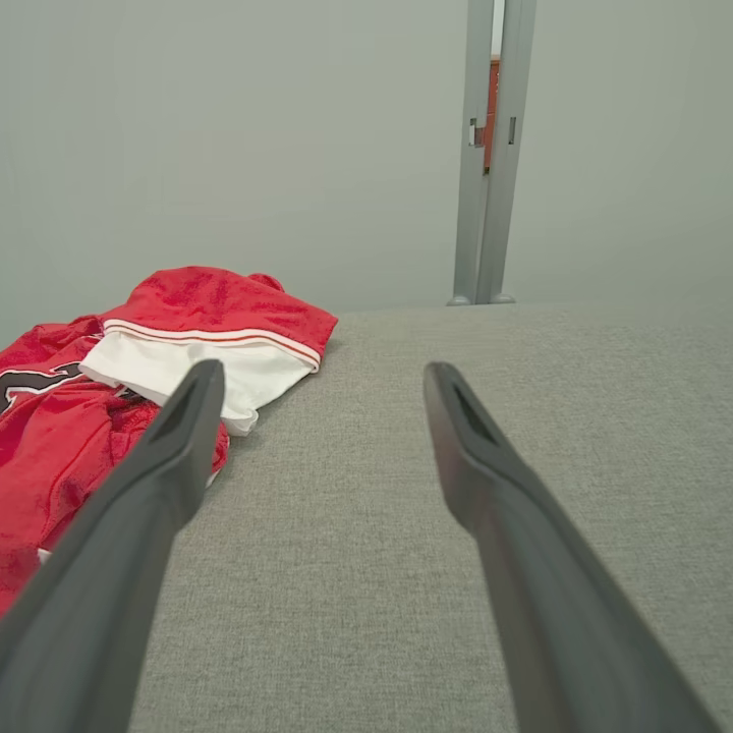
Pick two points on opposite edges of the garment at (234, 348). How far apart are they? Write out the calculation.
Actual size ≈ 14.8 cm
Edge pixels: (123, 305), (304, 375)
Size in the image = √((304 − 123)² + (375 − 305)²) = 194 px
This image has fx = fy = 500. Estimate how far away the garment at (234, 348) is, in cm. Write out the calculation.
Distance from the camera = focal length × actual size ÷ size in the image = 500 × 14.8 ÷ 194 = 38.1 cm
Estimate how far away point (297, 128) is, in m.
0.673
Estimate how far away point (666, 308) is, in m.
0.441
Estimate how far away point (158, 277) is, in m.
0.395
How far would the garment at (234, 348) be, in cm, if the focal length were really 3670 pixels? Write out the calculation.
Distance from the camera = focal length × actual size ÷ size in the image = 3670 × 14.8 ÷ 194 = 280.0 cm
